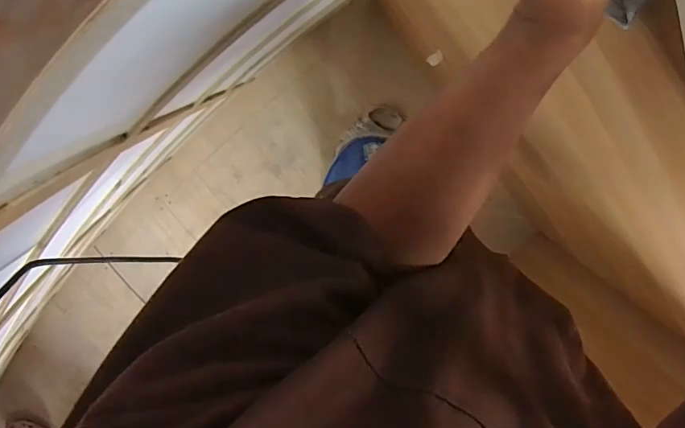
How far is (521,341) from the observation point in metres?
0.362

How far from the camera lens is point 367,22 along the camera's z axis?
114.3 cm

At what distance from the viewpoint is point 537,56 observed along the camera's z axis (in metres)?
0.260

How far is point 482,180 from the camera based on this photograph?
30.8 cm

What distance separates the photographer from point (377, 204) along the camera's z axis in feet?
1.068

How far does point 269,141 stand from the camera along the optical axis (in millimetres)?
1258

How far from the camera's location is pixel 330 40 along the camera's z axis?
3.868ft

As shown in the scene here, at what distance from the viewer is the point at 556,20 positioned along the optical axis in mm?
241
